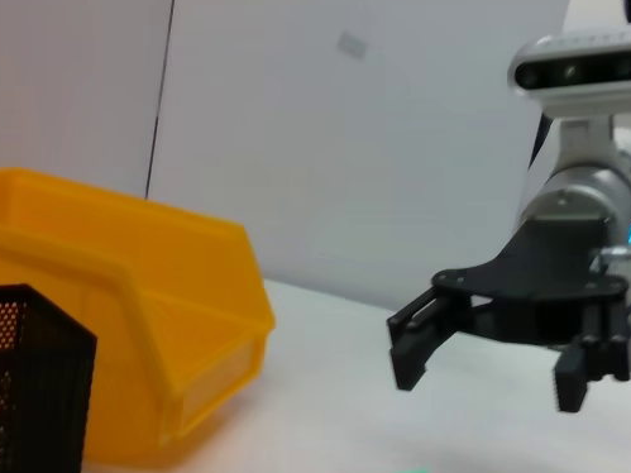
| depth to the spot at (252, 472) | 0.44 m. |
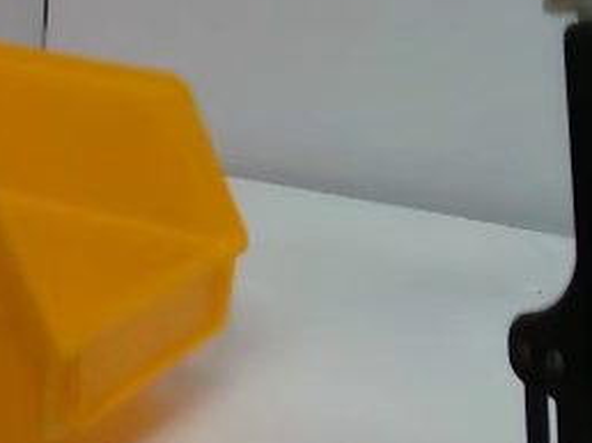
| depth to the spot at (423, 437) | 0.53 m. |
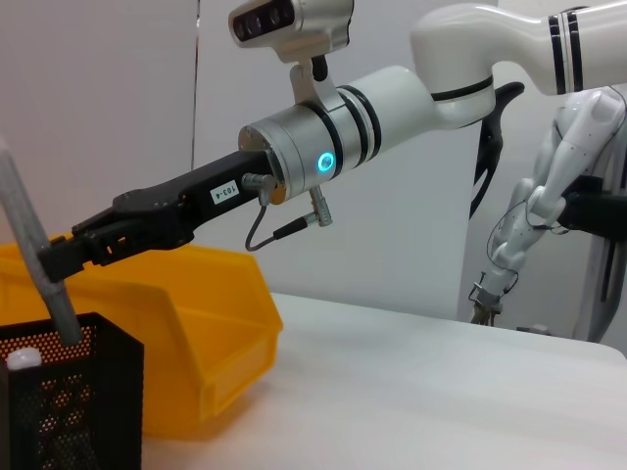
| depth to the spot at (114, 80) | 0.81 m. |
